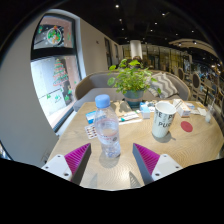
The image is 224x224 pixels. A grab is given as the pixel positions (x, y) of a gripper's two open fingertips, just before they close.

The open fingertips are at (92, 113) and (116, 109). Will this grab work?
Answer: Yes

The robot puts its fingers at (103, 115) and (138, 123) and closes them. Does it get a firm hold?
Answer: No

